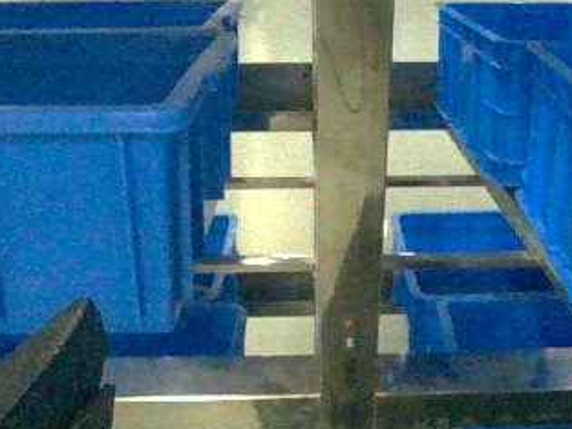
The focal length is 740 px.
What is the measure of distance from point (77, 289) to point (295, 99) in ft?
2.19

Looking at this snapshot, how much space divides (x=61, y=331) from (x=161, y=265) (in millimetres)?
432

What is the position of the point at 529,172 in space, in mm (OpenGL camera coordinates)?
(235, 41, -700)

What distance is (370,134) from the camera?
1.260 feet

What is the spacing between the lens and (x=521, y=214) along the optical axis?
771 millimetres

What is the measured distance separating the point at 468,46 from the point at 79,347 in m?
0.86

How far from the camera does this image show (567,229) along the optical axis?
599mm

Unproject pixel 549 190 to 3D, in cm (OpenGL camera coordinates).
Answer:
(23.9, 2.2, -65.5)

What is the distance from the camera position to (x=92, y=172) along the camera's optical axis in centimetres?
48.5

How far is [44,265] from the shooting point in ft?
1.70

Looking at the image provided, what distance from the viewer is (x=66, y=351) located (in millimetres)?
92

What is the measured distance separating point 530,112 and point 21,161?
49.3cm

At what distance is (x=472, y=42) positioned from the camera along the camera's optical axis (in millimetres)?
856

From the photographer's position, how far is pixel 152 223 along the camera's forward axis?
508 millimetres

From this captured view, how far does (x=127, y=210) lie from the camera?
1.624ft

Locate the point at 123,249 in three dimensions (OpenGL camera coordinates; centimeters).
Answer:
(-10.9, -2.2, -51.2)
